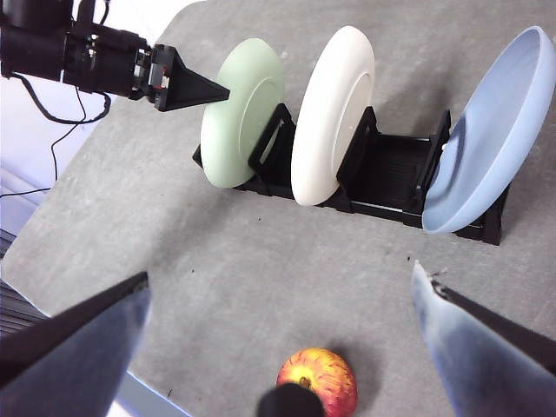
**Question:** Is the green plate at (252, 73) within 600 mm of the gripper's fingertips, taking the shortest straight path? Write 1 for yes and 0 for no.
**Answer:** 1

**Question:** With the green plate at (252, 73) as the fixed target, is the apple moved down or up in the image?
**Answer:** up

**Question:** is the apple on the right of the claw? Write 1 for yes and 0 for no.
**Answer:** 1

